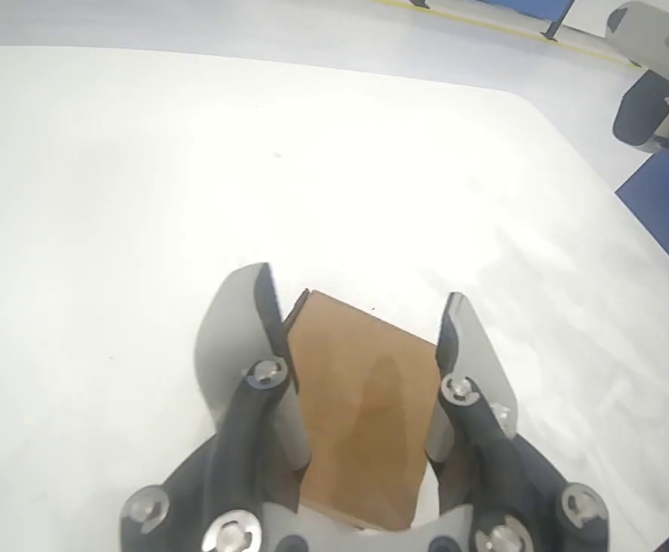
The camera depth at the spot at column 337, row 30 is 2270 mm.
The camera depth at the spot at column 665, row 0 is 3084 mm.
The camera depth at the spot at column 525, row 95 is 2414 mm.
The camera depth at the spot at column 78, row 445 is 193 mm.
The camera depth at the spot at column 348, row 169 is 384 mm.
